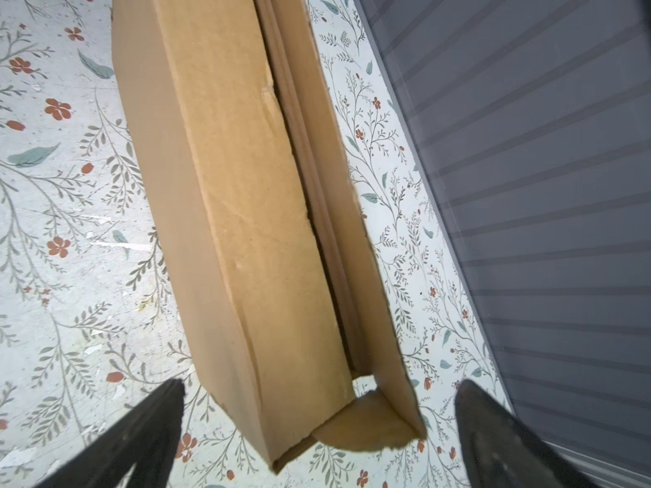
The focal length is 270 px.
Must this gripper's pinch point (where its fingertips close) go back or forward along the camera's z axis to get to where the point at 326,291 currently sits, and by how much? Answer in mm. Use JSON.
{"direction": "forward", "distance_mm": 37}

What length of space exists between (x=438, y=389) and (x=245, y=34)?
46.8 centimetres

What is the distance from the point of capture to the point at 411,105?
49.4 cm

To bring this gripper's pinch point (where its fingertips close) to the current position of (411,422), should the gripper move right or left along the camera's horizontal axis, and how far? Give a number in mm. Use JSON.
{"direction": "right", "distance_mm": 37}

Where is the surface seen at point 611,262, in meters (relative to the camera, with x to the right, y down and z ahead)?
(0.384, 0.023, 0.377)

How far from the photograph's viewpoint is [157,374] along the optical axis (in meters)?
0.228

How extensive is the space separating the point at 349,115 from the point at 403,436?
0.383 metres

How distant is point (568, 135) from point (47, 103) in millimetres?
558

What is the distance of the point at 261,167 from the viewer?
4.89 inches

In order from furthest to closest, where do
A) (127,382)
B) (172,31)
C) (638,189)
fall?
(638,189), (127,382), (172,31)

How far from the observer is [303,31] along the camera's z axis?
0.112m

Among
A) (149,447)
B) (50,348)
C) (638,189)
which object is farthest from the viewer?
(638,189)

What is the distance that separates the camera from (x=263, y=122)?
12.8 cm

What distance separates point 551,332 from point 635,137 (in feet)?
0.954

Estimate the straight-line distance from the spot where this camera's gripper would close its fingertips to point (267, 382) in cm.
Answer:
2.7

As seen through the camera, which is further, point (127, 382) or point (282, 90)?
point (127, 382)

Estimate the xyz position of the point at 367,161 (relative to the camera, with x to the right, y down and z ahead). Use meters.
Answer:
(0.062, -0.117, 0.409)

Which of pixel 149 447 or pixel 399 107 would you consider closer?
pixel 149 447

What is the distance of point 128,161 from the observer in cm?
23.7

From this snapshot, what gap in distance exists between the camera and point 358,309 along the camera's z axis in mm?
128

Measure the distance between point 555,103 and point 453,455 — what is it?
0.482 metres

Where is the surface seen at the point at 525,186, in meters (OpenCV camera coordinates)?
(0.299, -0.081, 0.414)

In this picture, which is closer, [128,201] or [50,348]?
[50,348]

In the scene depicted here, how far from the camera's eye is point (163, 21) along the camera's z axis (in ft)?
0.366

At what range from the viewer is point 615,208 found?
0.353 m

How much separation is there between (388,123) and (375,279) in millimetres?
407

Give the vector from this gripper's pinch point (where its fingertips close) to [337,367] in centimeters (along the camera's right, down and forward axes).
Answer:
(0.9, 0.6, 3.5)
